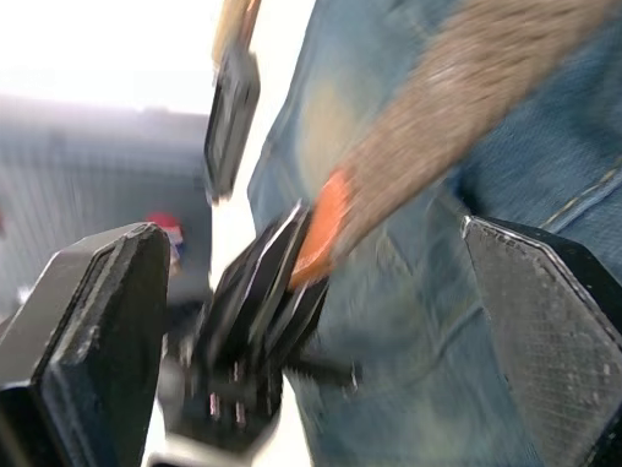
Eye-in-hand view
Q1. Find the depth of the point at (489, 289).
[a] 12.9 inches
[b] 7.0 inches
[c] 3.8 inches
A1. c

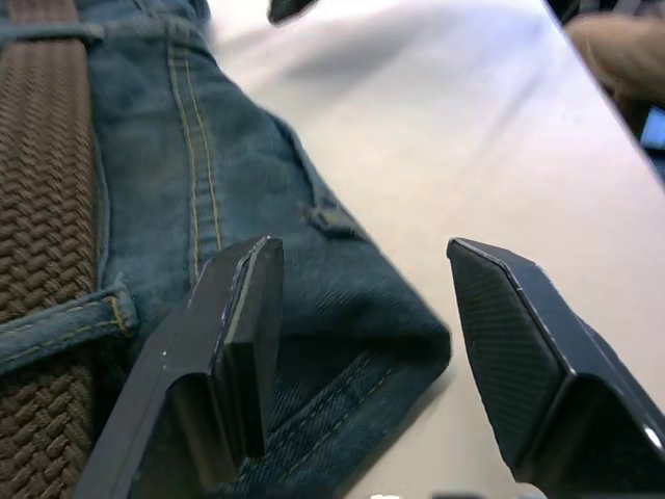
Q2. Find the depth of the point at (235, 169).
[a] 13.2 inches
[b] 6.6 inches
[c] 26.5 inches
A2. b

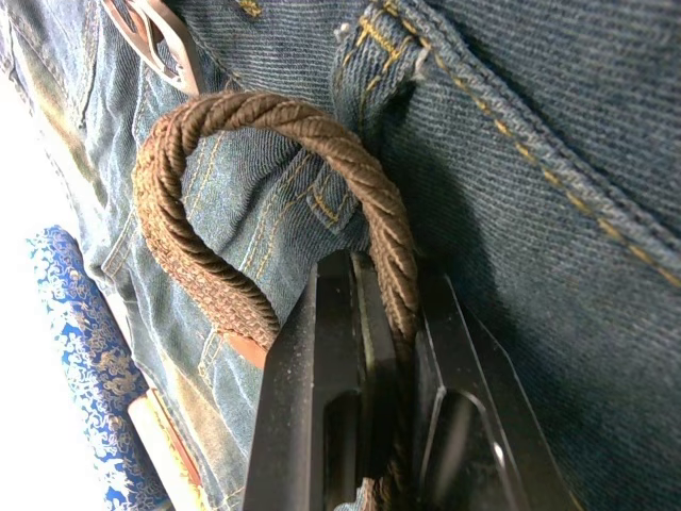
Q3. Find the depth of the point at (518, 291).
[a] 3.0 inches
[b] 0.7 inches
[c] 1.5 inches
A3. a

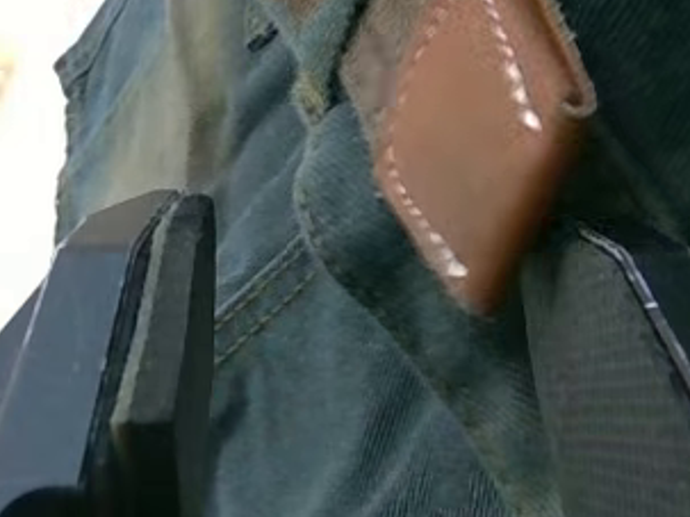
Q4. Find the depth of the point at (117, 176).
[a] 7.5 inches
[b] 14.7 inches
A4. b

